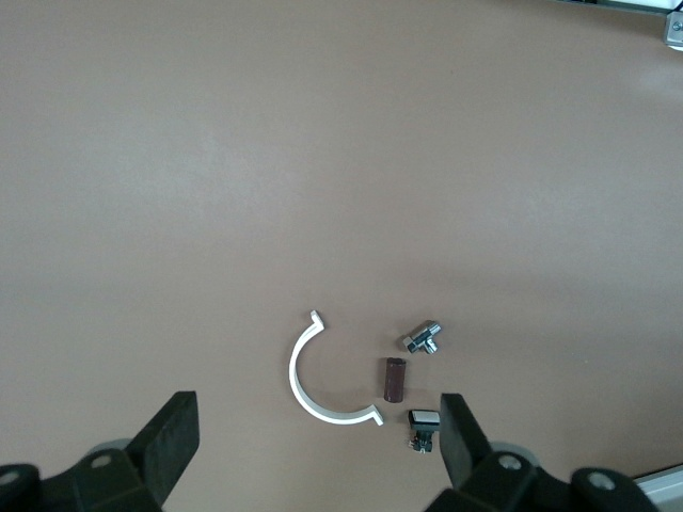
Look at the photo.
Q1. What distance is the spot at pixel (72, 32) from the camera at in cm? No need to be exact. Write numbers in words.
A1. fifty-eight centimetres

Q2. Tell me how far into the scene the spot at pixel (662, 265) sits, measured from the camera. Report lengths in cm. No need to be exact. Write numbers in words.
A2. sixty-three centimetres

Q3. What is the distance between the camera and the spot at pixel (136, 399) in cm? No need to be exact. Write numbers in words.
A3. sixty-three centimetres

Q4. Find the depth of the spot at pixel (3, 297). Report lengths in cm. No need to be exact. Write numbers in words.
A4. sixty-one centimetres

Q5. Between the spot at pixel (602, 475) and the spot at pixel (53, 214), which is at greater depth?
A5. the spot at pixel (53, 214)

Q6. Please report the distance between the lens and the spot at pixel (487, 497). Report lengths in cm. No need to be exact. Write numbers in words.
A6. nine centimetres

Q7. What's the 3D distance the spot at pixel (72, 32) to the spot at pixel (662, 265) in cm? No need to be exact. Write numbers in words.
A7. ninety-three centimetres

